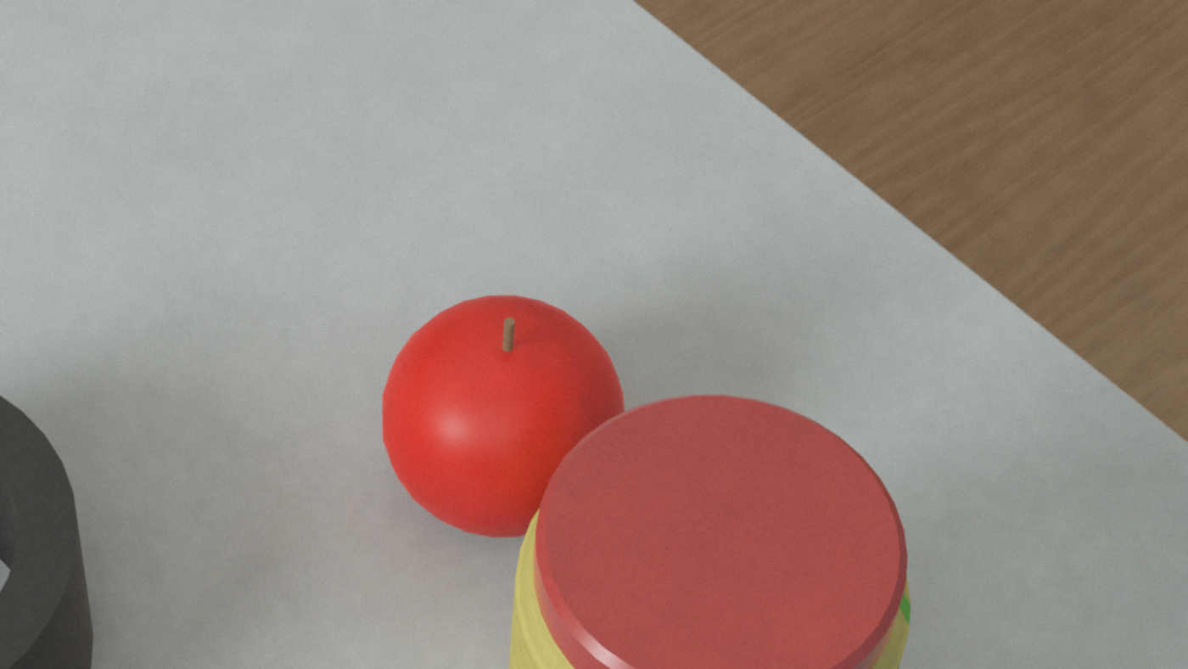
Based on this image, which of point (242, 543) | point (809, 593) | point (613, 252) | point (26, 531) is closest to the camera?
point (809, 593)

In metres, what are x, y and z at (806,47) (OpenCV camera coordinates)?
(0.146, -0.197, 1.935)

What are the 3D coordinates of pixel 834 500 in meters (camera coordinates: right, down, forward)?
(0.052, 0.036, 0.606)

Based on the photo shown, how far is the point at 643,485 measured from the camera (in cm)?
60.5

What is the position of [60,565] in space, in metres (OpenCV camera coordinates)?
(-0.121, 0.052, 0.640)

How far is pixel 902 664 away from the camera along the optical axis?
27.35 inches

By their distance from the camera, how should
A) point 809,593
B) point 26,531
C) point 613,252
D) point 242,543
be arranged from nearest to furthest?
point 809,593, point 26,531, point 242,543, point 613,252

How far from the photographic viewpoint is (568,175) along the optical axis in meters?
0.785

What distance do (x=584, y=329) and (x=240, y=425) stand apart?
0.097 meters

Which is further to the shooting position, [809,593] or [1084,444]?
[1084,444]

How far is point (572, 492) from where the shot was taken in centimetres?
60.3

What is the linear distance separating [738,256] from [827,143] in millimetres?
1121

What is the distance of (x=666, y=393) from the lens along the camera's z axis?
2.431 ft

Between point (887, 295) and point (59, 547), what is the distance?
0.243 m

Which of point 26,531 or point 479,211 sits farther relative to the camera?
point 479,211

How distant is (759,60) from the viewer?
75.74 inches

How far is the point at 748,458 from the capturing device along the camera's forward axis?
2.006ft

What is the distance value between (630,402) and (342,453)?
77mm

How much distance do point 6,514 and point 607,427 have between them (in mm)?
155

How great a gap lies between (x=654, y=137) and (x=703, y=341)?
0.073 m

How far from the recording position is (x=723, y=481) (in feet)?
1.992

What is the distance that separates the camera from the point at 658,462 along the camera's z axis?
0.609 meters

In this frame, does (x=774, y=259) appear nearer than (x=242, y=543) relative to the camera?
No
